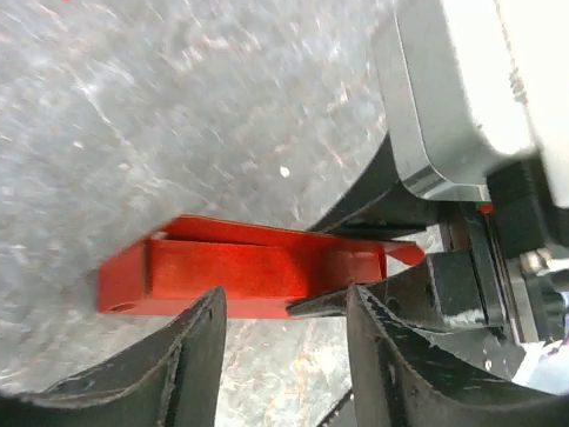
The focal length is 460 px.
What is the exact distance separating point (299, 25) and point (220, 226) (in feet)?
0.85

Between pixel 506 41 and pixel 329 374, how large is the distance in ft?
0.86

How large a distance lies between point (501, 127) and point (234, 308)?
0.533 feet

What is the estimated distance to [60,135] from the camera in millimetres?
251

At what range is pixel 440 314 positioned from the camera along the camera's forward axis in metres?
0.12

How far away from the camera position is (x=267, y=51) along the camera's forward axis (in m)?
0.36

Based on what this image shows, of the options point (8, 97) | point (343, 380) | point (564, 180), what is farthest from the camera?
point (343, 380)

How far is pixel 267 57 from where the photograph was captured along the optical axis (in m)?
0.35

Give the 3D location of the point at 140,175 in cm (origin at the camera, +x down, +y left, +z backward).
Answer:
(-2.2, 8.3, -26.9)

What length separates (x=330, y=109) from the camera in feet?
1.24

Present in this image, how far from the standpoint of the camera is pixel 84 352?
0.738 feet

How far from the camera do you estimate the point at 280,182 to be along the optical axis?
1.069 ft

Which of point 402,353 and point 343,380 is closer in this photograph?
point 402,353

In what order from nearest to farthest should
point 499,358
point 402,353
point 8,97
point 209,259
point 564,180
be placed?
point 564,180, point 402,353, point 209,259, point 8,97, point 499,358

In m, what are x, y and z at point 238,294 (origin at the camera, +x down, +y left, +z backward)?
(0.034, 0.019, -0.192)

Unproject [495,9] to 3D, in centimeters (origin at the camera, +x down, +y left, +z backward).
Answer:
(-3.4, -3.5, -7.8)

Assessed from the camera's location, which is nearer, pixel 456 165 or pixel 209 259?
pixel 456 165

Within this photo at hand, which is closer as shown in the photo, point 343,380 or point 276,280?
point 276,280

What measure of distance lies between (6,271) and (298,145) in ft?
0.68

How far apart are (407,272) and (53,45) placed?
9.16 inches

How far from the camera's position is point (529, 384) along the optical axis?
41.8 cm

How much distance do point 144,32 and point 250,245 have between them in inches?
7.03

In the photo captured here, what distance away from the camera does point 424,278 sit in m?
0.14
